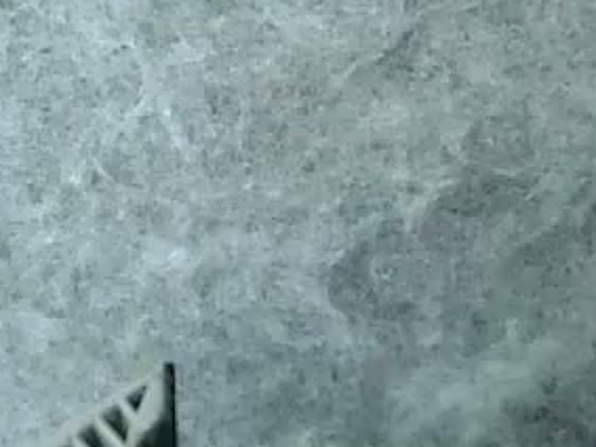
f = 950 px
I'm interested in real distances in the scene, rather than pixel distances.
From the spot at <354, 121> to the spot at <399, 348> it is 4.3 cm.
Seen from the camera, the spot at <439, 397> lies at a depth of 15.6 cm.
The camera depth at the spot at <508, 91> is 17.6 cm.
